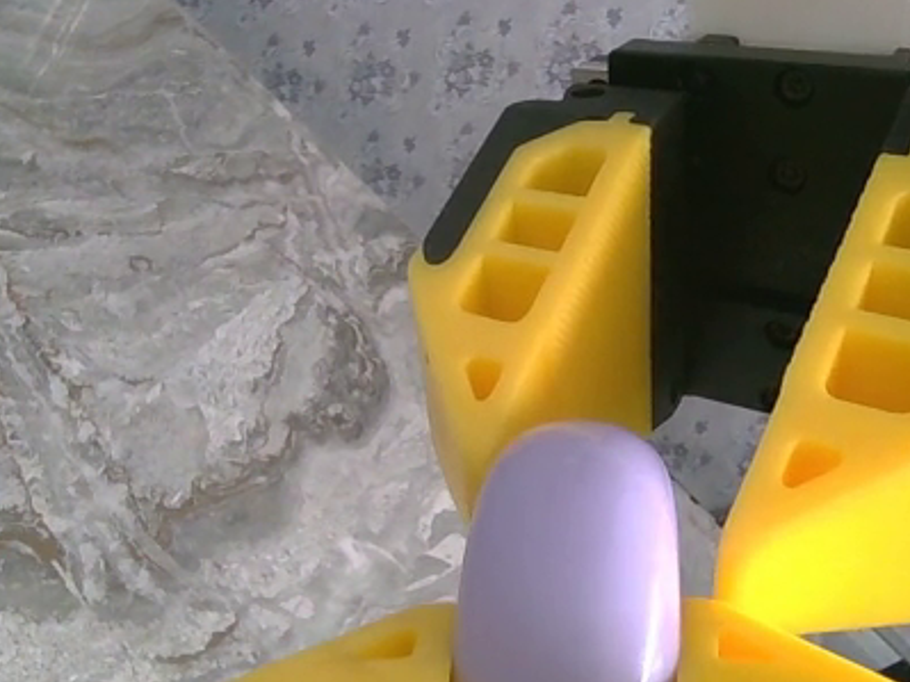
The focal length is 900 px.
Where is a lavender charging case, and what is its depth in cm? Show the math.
Location: (571, 550)
Edge pixels: (454, 645), (678, 645)
Size in the image = 678 - 454 = 224 px
Physical size ≈ 1.8 cm
Distance from the camera = focal length × physical size / size in the image = 900 × 1.8 / 224 = 7.2 cm
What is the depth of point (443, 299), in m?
0.12
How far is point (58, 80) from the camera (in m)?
0.54
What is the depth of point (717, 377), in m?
0.18
